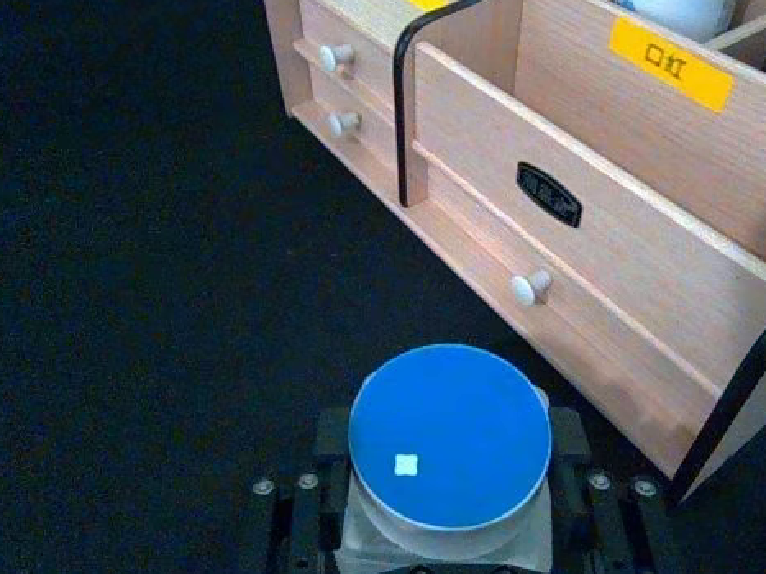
The camera sees the blue lid near 450,425 at a depth of 14.4 cm.
Measured across, the blue lid near 450,425 comes to 4.4 cm.
